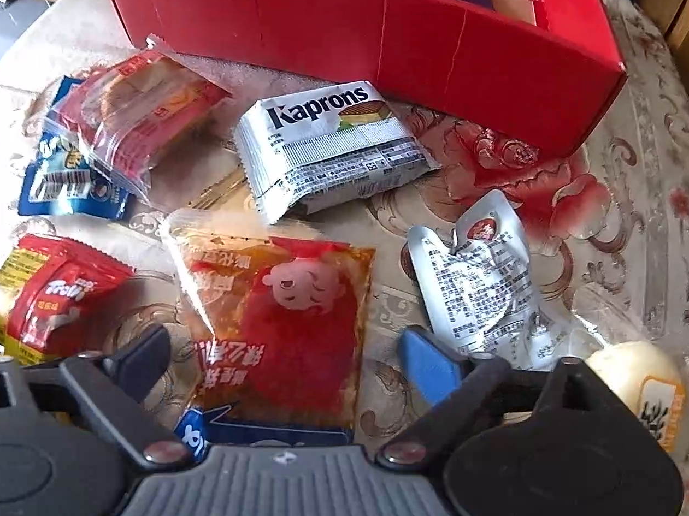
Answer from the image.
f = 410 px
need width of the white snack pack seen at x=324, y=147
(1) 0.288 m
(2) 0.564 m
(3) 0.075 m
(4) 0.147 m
3
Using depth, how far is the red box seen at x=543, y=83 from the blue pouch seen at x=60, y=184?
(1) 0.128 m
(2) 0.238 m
2
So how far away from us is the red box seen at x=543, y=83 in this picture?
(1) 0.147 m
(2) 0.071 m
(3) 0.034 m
1
